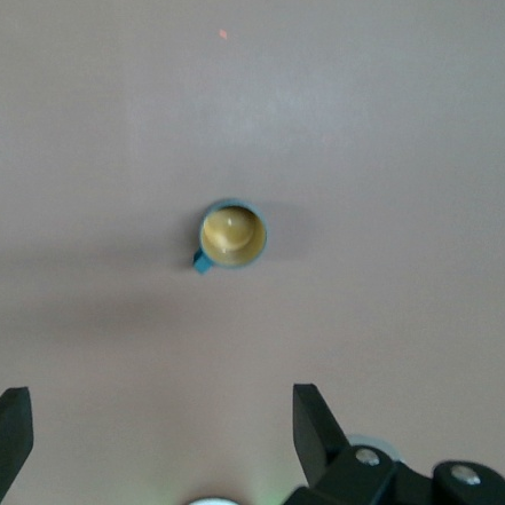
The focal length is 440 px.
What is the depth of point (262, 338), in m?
0.65
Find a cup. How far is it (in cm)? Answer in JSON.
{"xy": [233, 230], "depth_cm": 62.2}
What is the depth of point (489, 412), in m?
0.66
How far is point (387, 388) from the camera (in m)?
0.66
